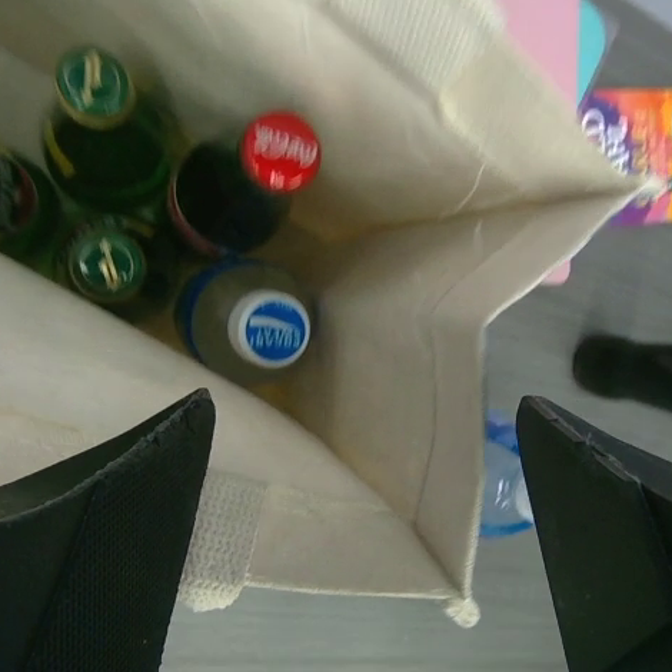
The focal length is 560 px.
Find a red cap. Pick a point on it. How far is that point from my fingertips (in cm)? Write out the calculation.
Where the fingertips would meet: at (370, 400), depth ≈ 14.9 cm
Red cap: at (282, 149), depth ≈ 18.4 cm
Forward = object depth - fingertip depth = 18.4 - 14.9 = 3.5 cm
Right of the fingertips ≈ -3.0 cm
Down from the fingertips ≈ -7.8 cm
Total distance = √(forward² + right² + down²) = √(3.5² + (-3.0)² + (-7.8)²) = 9.1 cm
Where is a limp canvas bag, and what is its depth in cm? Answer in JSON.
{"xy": [462, 185], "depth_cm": 19.8}
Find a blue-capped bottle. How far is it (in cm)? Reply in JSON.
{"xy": [243, 313], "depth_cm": 22.2}
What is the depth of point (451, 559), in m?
0.156
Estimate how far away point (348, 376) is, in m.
0.236
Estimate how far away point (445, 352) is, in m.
0.171
